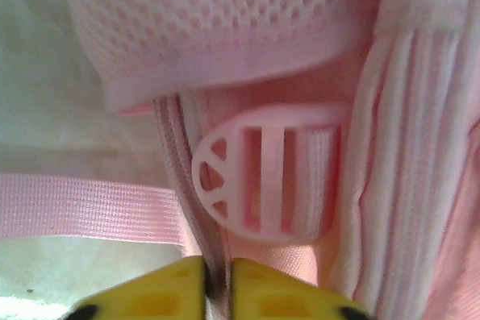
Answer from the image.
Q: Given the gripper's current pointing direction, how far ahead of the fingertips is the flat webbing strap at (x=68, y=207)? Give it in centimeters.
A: 4.1 cm forward.
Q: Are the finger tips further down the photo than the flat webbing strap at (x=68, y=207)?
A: Yes.
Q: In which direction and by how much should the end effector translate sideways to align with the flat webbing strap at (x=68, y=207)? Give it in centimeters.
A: 6.3 cm left to line up with the flat webbing strap at (x=68, y=207).
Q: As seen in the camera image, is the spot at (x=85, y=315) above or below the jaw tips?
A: In the camera image, the spot at (x=85, y=315) is below the jaw tips.
